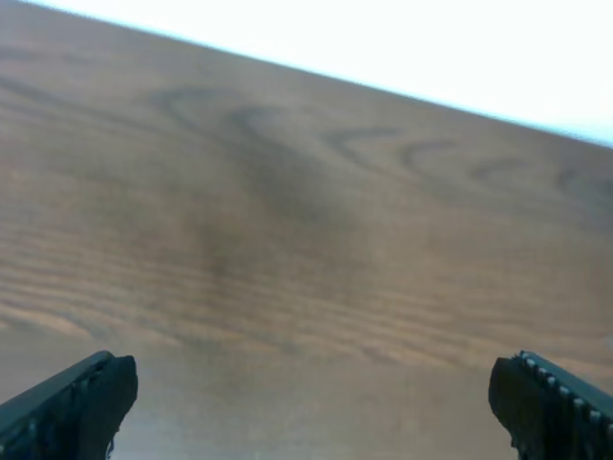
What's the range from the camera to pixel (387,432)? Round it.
about 37 cm

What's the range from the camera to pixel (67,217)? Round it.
about 38 cm

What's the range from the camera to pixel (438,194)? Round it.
about 50 cm

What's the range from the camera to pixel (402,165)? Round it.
about 50 cm

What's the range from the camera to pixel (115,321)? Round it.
about 36 cm

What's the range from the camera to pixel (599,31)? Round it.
about 46 cm

